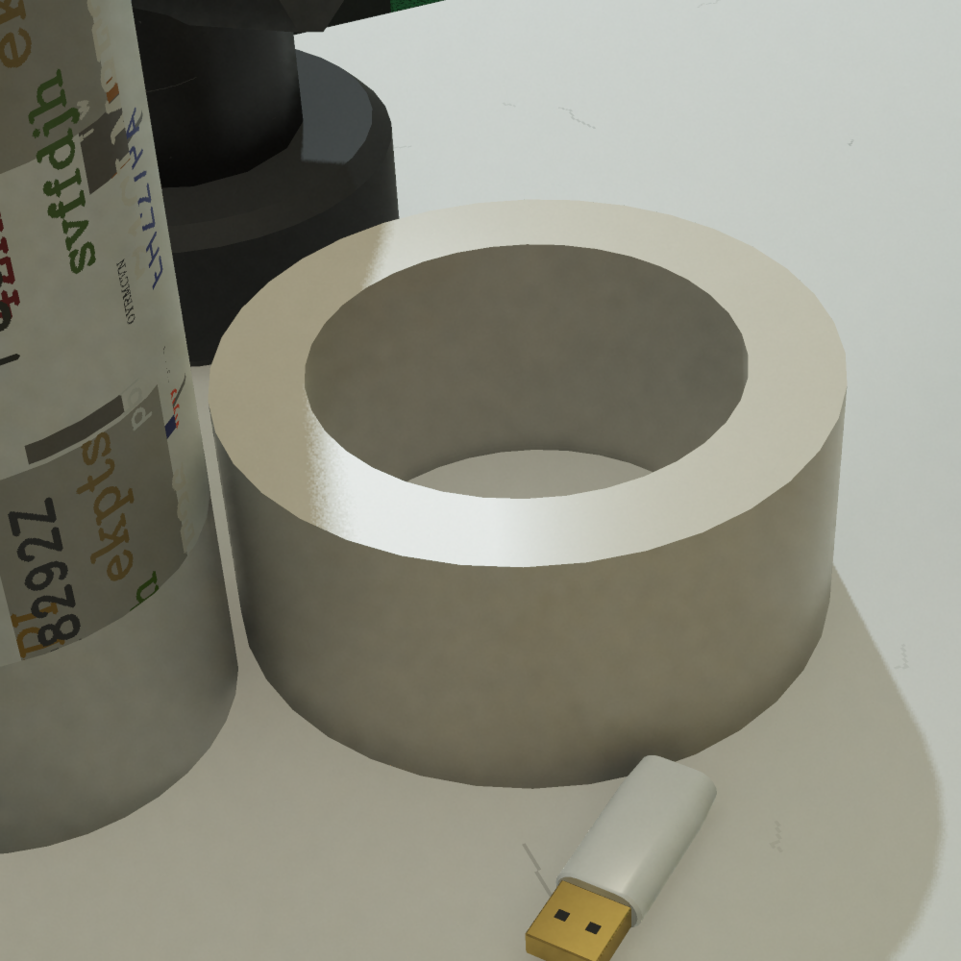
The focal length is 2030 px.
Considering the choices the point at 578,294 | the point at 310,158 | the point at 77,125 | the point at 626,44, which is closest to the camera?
the point at 77,125

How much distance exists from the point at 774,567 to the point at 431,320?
3.59 inches

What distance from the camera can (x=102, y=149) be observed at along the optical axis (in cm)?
27.5

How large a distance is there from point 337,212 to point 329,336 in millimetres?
72

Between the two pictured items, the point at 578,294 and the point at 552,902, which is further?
the point at 578,294

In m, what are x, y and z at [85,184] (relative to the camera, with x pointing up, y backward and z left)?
(0.040, -0.274, 0.053)

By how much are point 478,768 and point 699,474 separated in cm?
6.1

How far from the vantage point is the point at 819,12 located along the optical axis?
21.97 inches

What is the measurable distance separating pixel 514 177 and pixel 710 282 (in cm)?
13.9

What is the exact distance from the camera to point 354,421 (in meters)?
0.380

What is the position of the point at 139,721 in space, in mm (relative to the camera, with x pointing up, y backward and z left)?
(-39, -326, 55)

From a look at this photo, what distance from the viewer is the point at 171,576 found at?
1.050ft

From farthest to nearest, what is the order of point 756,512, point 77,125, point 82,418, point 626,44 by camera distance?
point 626,44
point 756,512
point 82,418
point 77,125

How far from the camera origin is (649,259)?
37.2cm

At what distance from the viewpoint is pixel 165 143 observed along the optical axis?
42.1 centimetres

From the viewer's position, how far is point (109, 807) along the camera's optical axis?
1.085ft

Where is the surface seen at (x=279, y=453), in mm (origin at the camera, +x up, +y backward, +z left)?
(4, -331, 33)

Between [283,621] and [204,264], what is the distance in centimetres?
10.6

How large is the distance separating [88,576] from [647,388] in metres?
0.128

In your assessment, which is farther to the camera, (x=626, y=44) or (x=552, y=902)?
(x=626, y=44)

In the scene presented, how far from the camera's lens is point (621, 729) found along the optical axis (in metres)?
0.329

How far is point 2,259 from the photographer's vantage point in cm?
26.8

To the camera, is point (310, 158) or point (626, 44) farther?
point (626, 44)
